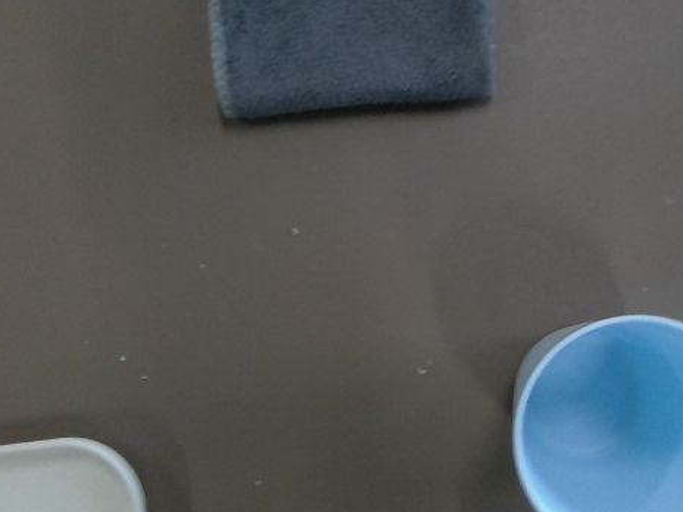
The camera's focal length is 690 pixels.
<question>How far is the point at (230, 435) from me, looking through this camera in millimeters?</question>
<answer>312 mm</answer>
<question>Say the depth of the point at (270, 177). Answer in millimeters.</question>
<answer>313 mm</answer>
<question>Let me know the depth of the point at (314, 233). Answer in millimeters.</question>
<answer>310 mm</answer>
